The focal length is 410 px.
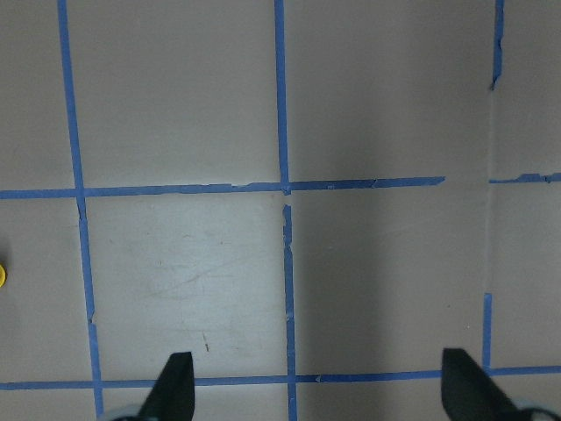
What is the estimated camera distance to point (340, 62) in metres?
0.471

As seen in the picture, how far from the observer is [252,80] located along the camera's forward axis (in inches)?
18.65

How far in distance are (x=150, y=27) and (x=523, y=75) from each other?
43.2 cm

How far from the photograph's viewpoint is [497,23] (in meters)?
0.464

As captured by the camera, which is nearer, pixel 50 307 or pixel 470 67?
pixel 470 67

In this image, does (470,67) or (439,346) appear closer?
(470,67)

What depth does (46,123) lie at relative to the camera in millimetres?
481

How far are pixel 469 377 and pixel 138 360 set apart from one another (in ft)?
1.605

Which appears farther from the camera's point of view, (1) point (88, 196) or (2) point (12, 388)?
(2) point (12, 388)

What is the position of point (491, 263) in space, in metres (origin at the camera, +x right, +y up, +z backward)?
(0.250, -0.066, -0.503)

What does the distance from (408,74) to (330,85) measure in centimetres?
9.1

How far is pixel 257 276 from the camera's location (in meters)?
0.506

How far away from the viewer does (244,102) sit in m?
0.477

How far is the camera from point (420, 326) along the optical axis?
514 mm

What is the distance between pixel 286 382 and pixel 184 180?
0.286 meters

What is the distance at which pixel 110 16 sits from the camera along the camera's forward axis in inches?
18.24

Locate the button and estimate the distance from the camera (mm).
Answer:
(318, 379), 524 mm

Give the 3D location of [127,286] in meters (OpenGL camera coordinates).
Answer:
(-0.198, -0.095, -0.508)
